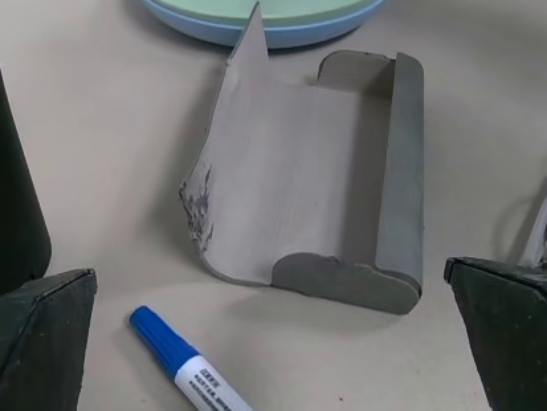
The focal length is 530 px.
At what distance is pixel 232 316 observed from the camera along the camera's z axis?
0.183 m

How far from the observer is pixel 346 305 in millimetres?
189

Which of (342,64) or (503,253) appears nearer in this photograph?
(503,253)

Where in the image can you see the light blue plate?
(233, 29)

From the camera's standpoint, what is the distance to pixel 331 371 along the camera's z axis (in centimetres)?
17.1

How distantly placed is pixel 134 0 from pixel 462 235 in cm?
25.4

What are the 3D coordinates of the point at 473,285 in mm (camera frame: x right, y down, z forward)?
(36, 15, 99)

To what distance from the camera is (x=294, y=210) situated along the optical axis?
8.57 inches

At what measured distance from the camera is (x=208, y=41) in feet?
0.991

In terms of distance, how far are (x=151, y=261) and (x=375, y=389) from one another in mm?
92

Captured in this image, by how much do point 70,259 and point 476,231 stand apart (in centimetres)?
16.1

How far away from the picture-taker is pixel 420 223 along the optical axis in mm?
190

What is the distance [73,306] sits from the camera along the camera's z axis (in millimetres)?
87

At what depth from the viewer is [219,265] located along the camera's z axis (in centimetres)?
19.3

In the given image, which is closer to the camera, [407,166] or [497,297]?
[497,297]

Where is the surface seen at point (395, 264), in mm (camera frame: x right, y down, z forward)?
(39, 19, 172)

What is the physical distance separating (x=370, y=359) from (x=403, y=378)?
12 millimetres

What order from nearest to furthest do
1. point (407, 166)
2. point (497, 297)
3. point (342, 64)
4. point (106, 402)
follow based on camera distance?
point (497, 297) → point (106, 402) → point (407, 166) → point (342, 64)
